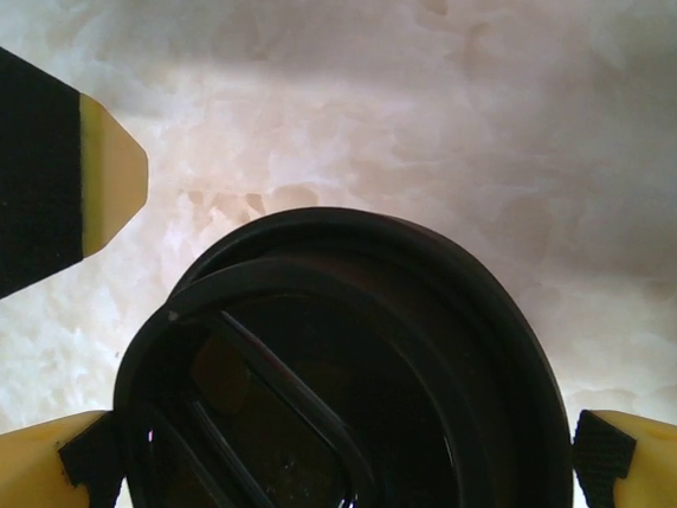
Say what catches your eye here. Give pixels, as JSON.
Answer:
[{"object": "black lid", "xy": [336, 384]}]

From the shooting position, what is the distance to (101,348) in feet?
0.887

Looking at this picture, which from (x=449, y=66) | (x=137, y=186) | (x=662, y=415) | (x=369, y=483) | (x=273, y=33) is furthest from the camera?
(x=273, y=33)

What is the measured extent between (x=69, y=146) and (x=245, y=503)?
81 millimetres

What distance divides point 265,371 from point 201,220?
0.546 feet

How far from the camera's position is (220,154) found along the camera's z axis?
0.234 metres

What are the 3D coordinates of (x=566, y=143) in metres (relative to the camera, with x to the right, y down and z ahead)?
(0.083, -0.040, 0.168)

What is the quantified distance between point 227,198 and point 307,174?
0.046m

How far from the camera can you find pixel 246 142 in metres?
0.228

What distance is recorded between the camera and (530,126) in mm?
173

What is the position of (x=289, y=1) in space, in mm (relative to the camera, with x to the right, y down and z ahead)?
(-23, -118, 218)

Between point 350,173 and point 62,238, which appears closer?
point 62,238

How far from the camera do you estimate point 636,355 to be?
158mm

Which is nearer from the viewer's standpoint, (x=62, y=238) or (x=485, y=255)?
(x=62, y=238)

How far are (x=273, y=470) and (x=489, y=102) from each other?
0.152m

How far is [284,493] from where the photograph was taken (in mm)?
92

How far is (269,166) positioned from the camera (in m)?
0.222

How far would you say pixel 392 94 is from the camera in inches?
7.72
